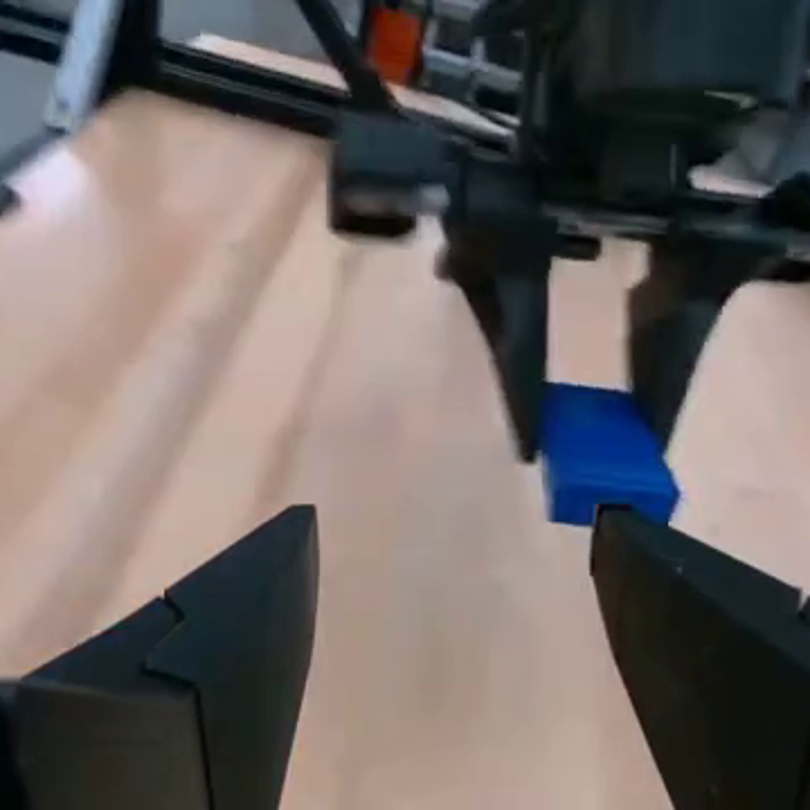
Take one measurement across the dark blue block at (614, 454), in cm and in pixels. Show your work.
Real size ≈ 3.6 cm
Edge pixels: (543, 454), (662, 454)
Size in the image = 662 - 543 = 119 px
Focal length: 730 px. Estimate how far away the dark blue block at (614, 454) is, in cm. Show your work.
Depth = focal length * real size / size in the image = 730 * 3.6 / 119 = 22.1 cm
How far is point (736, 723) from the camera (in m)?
0.07
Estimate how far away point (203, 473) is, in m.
0.32
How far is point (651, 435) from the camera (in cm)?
22.7
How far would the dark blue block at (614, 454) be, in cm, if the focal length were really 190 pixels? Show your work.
Depth = focal length * real size / size in the image = 190 * 3.6 / 119 = 5.7 cm
